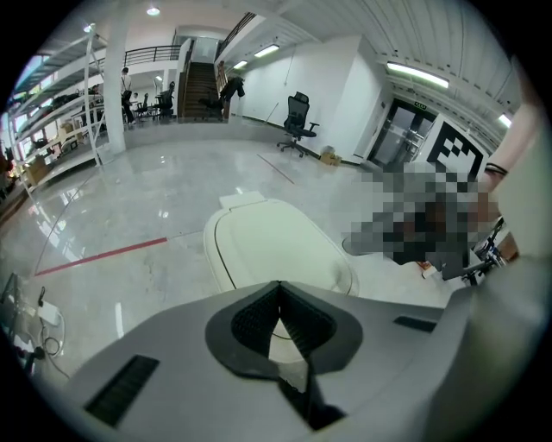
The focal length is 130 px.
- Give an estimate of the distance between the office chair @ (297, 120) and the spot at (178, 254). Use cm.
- roughly 277.0cm
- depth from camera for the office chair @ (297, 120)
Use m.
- roughly 2.129m
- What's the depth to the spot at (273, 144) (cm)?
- roughly 258.3cm
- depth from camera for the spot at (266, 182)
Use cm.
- roughly 120.7cm
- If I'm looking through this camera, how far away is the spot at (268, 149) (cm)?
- roughly 213.8cm
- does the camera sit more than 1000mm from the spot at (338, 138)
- yep
